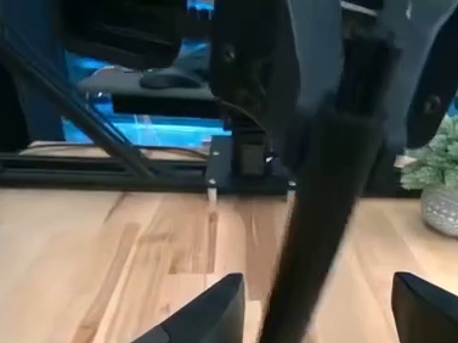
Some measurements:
[request] Horizontal alignment with the plant requires moving which way, left or right?
[reply] Should be right.
[request] I need the approach-axis distance from the fingertips to the plant.
[reply] About 332 millimetres, forward only.
